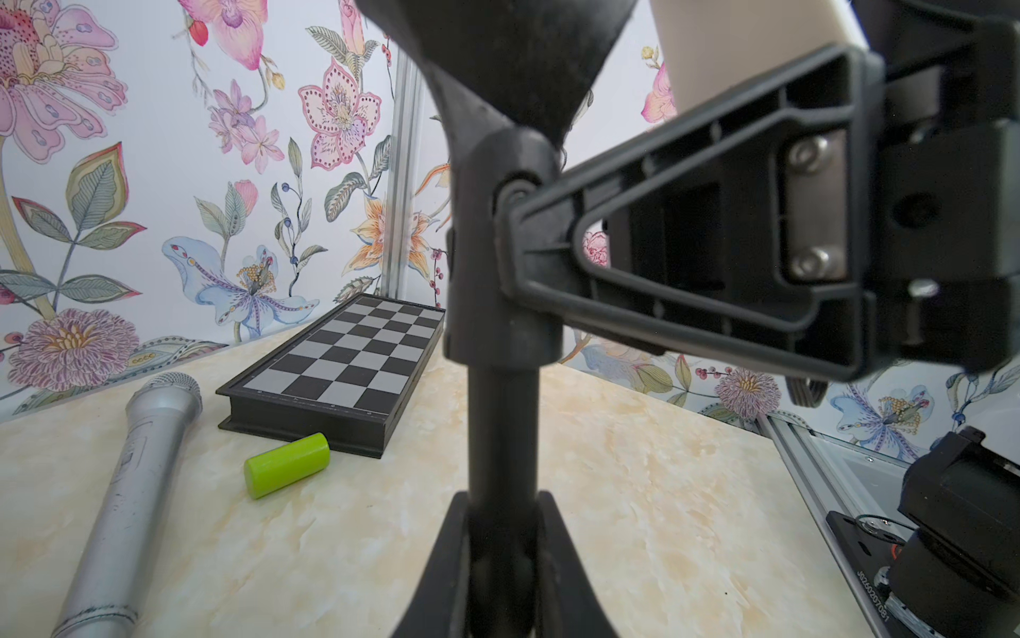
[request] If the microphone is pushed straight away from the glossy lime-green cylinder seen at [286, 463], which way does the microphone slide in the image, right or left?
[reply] left
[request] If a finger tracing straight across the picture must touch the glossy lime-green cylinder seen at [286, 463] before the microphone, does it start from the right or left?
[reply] right
